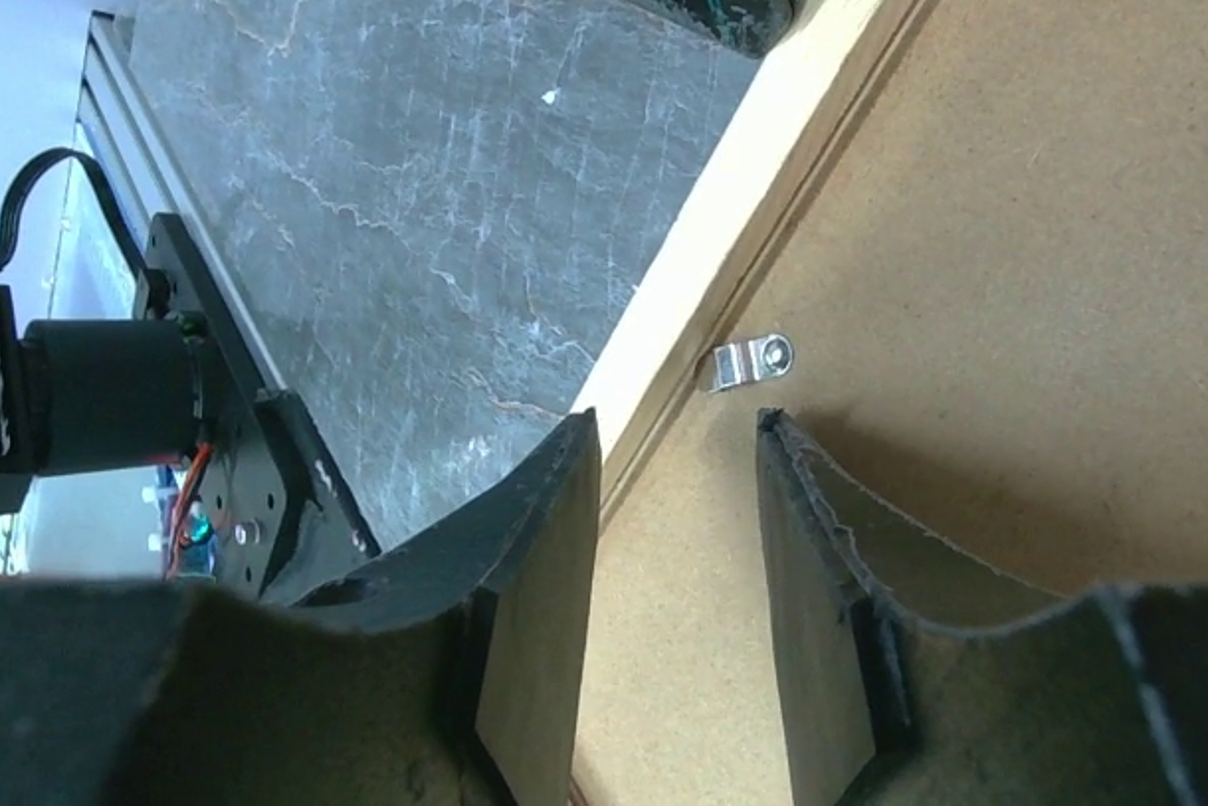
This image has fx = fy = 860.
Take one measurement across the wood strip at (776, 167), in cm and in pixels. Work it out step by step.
True span ≈ 1.8 cm
Edge pixels: (723, 134), (812, 189)
Apparent span = sqrt((812 - 723)^2 + (189 - 134)^2) = 105 px
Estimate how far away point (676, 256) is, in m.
0.158
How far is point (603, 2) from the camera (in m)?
0.201
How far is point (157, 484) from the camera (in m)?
0.434
